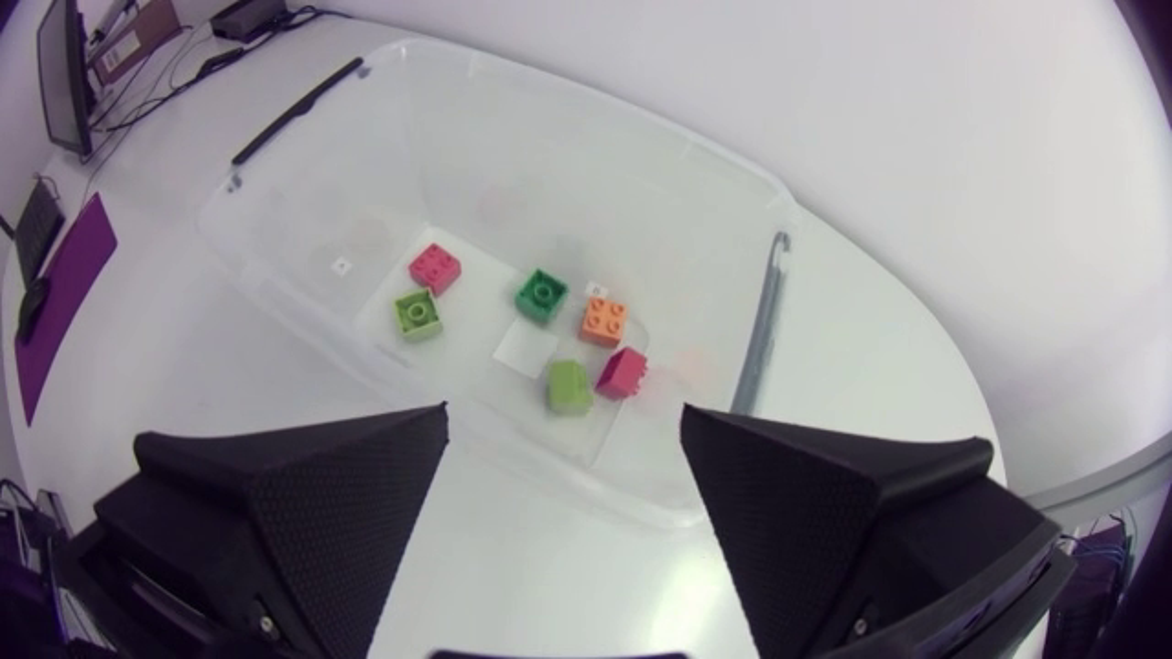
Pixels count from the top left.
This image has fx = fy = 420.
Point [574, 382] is 0.028 meters above the table.
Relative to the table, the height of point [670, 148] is 0.168 meters.
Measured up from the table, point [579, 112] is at 0.165 meters.
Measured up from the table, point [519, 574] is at 0.000 meters.
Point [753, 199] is 0.166 meters above the table.
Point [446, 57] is 0.173 meters above the table.
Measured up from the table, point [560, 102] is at 0.166 meters.
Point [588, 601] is 0.000 meters above the table.
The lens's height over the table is 0.311 meters.
